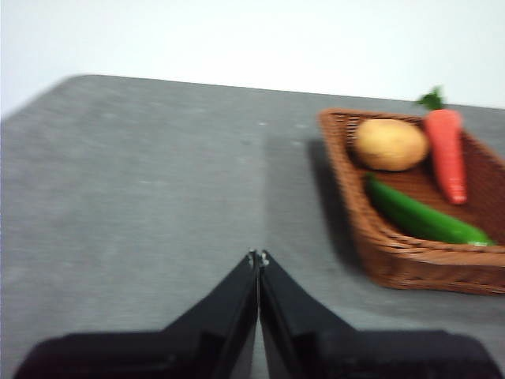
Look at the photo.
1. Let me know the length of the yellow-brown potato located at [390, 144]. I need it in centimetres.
8.9 cm
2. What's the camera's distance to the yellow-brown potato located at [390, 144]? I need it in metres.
0.408 m
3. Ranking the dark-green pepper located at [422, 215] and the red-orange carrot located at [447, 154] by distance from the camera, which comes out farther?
the red-orange carrot
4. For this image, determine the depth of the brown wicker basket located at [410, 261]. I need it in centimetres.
23.7 cm
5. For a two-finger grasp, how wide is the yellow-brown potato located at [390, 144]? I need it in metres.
0.061 m
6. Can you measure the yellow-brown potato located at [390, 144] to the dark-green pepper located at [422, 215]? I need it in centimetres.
11.6 cm
